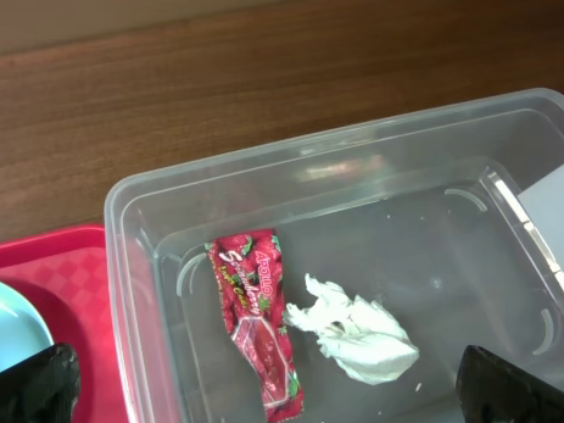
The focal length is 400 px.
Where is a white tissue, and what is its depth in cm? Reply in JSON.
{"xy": [357, 329], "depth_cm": 26.7}
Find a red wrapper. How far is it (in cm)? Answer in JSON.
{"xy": [257, 310], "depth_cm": 28.4}
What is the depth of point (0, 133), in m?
0.357
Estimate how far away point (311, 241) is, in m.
0.322
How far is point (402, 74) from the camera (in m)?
0.415
